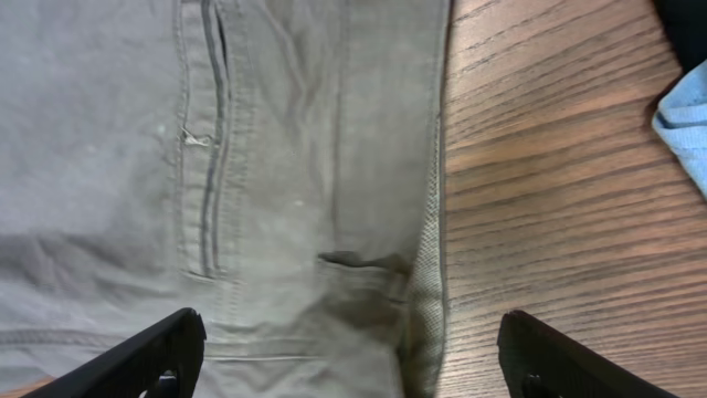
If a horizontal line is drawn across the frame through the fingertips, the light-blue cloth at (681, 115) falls above it.
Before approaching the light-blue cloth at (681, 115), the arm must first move 5 inches right and 2 inches up.
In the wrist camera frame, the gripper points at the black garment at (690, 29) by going up.
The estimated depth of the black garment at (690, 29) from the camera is 5 inches.
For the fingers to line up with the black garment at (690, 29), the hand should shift 5 inches right.
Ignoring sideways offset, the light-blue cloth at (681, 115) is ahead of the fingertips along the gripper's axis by 2 inches.
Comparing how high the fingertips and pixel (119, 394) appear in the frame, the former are higher.
